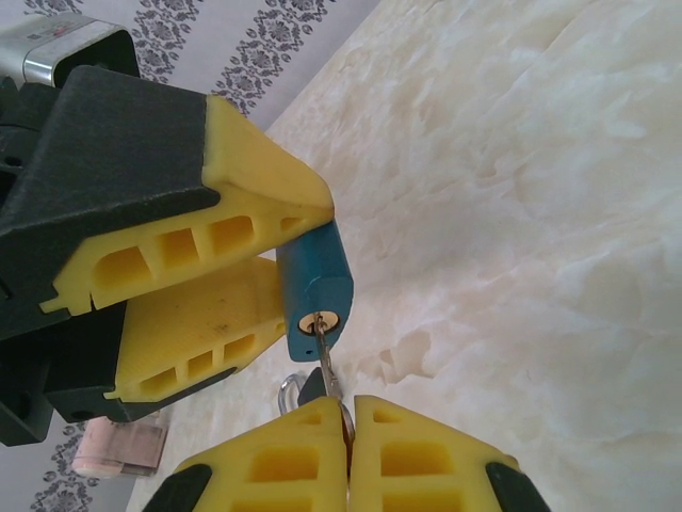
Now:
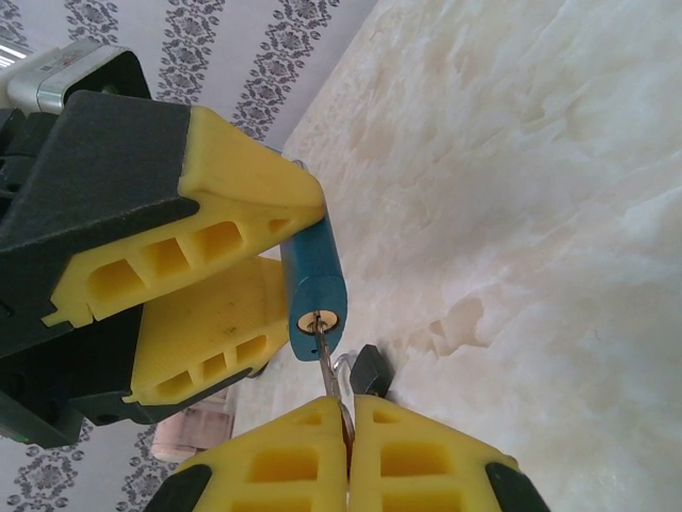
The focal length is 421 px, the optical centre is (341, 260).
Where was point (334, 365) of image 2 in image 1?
[281, 384]
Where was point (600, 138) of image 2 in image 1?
[541, 202]
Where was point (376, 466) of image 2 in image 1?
on the gripper
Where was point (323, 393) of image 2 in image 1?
[268, 411]
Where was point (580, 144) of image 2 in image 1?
[524, 205]
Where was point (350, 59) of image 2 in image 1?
[318, 85]
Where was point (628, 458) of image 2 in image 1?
[547, 483]
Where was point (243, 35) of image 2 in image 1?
[213, 47]
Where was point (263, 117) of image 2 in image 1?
hidden
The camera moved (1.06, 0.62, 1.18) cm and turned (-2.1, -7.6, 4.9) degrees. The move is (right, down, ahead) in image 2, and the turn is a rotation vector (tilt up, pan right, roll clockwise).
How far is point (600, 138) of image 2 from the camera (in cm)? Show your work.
In image 1: (541, 202)
Lens distortion: small
With the camera's turn undone = (541, 202) rotated by (2.1, 7.6, -4.9) degrees = (609, 160)
Parallax in y = 160 - 138 = 22 px
Pixels from centre = 160 - 260 = -100 px
Depth = (focal length * move down - pixels from centre * move ahead) / parallax = (421 * 0.62 - (-100) * 1.18) / 22 = (261.02 - (-118)) / 22 = 379.02 / 22 = 17.2 cm
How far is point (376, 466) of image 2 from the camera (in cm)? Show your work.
In image 1: it moves with the camera, so can't triangulate
Estimated depth: about 6.4 cm
